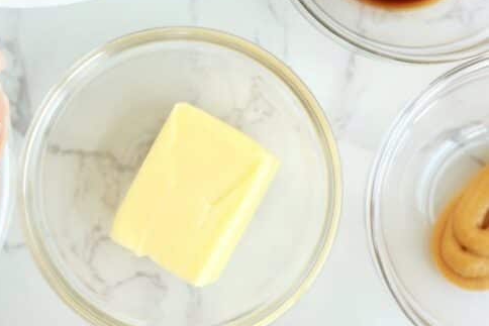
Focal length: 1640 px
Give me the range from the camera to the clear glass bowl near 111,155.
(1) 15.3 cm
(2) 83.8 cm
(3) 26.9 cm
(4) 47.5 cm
(4) 47.5 cm
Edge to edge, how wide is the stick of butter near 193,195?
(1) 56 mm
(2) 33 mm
(2) 33 mm
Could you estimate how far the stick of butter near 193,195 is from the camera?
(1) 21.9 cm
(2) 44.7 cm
(2) 44.7 cm
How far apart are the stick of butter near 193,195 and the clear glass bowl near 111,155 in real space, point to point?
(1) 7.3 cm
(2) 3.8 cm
(2) 3.8 cm
